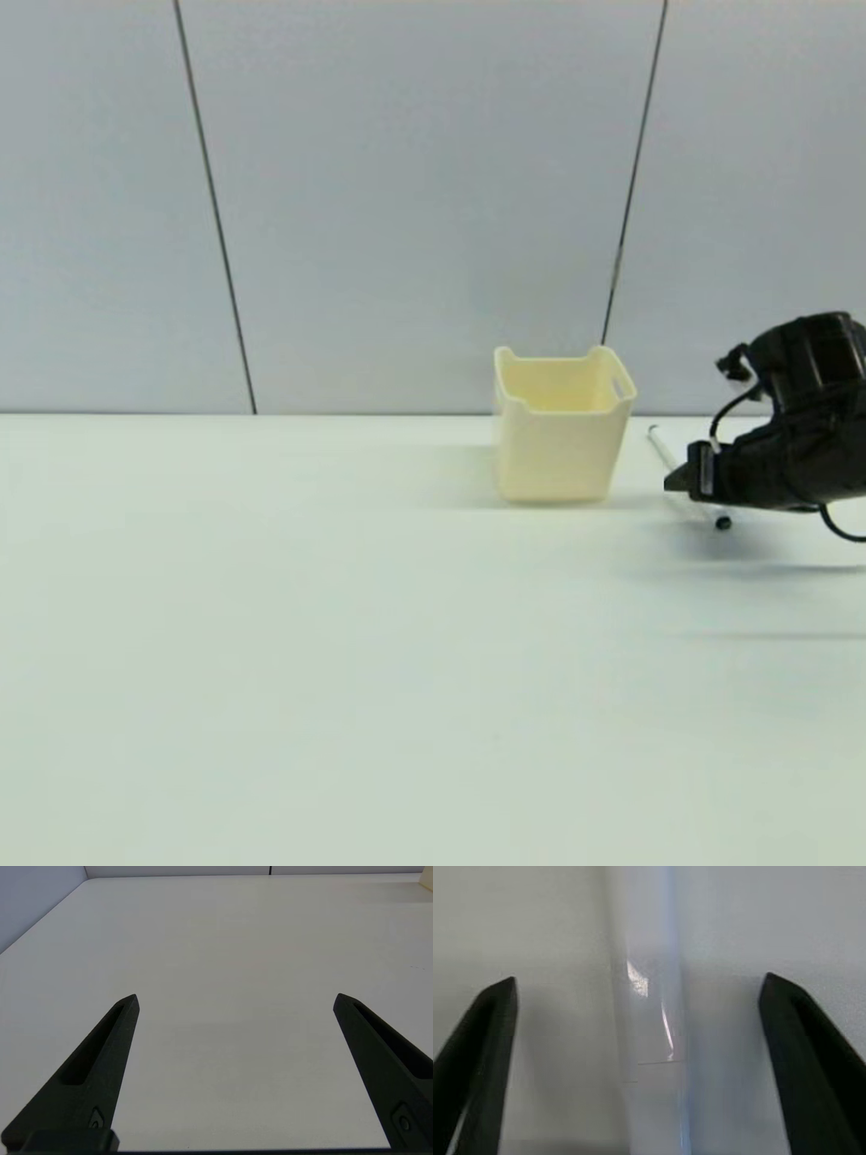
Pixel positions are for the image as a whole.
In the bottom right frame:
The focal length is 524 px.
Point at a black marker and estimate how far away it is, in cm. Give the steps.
Location: (646, 969)
Edge pixels: (620, 976), (680, 971)
Size in the image = √((680 − 620)² + (976 − 971)²) = 60 px
True size ≈ 1.8 cm
Distance from the camera = focal length × true size ÷ size in the image = 524 × 1.8 ÷ 60 = 15.7 cm
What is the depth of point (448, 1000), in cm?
16.6
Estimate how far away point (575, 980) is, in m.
0.16
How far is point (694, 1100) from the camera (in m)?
0.15
